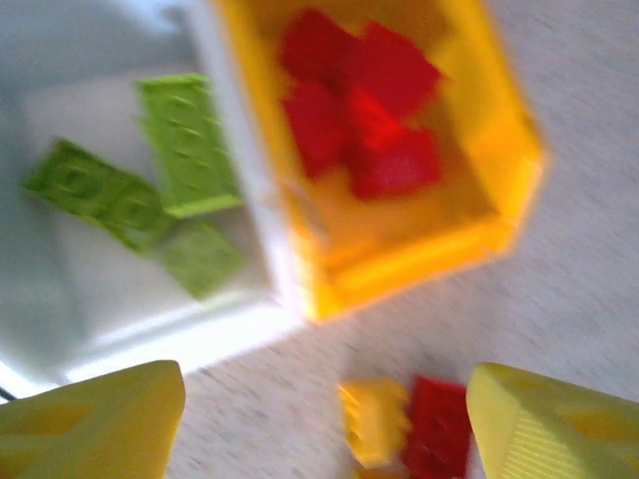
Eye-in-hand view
What lateral direction should the gripper take to approach the lime green lego located at (181, 125)? left
From the camera's view, is the green brick located at (198, 256) positioned to the right of the gripper? no
Taking the green brick located at (198, 256) as the starting point, is the lime green lego located at (181, 125) up or down in the frame? up
